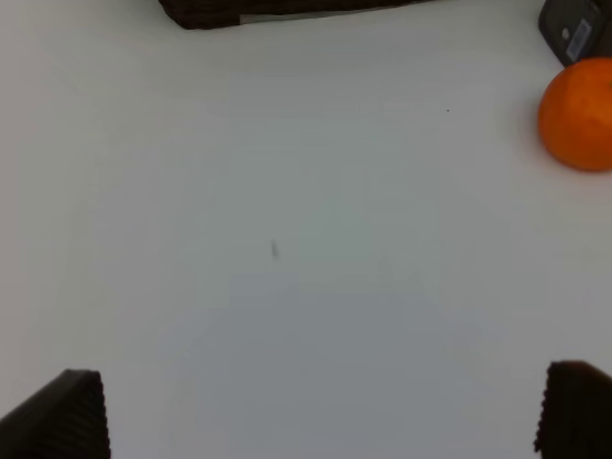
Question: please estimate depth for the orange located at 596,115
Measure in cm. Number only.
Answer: 42.9

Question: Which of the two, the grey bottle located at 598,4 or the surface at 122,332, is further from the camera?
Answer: grey bottle located at 598,4

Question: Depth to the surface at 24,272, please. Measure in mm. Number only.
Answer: 403

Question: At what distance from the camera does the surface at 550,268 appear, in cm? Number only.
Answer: 42.3

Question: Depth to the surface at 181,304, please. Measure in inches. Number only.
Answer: 15.6

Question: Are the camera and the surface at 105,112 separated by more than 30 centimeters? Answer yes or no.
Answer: yes

